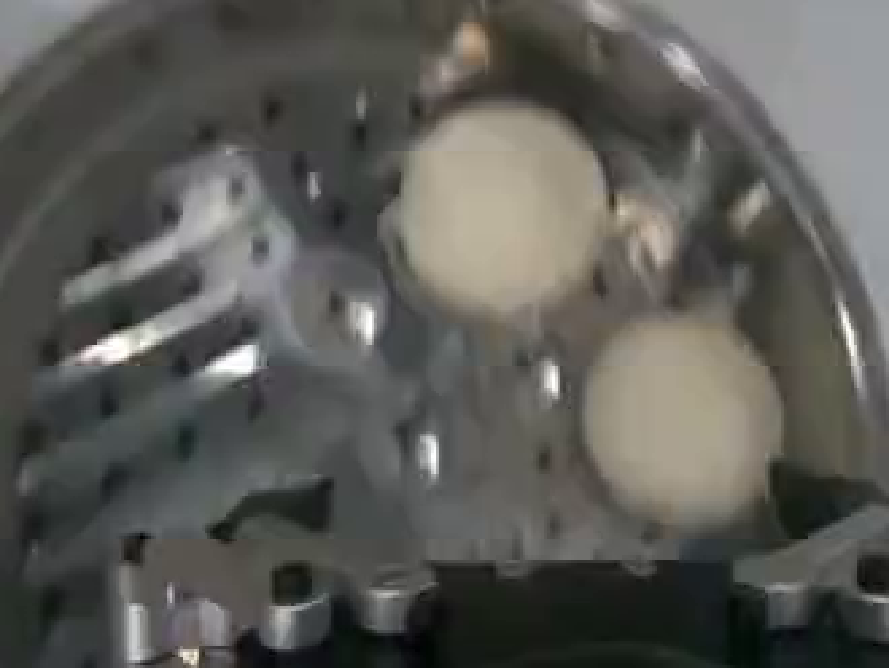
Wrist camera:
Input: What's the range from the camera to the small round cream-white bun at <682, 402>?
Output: 29.2 cm
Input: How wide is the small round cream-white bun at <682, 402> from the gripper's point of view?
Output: 6.7 cm
